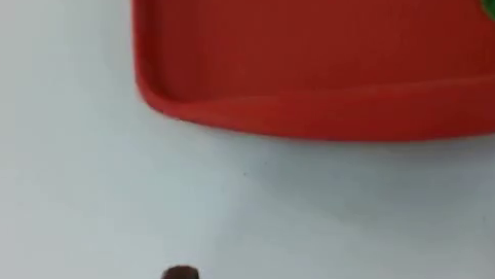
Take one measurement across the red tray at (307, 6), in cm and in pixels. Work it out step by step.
True size ≈ 16.7 cm
Opposite edges: (135, 6), (479, 6)
Size in pixels = 479 - 135 = 344 px
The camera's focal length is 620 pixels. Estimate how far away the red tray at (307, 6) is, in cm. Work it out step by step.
Distance = focal length · true size / size in pixels = 620 · 16.7 / 344 = 30.1 cm
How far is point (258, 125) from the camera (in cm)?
27.0
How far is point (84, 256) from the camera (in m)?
0.278
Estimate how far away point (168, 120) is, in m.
0.297
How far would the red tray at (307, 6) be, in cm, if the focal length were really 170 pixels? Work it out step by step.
Distance = focal length · true size / size in pixels = 170 · 16.7 / 344 = 8.3 cm
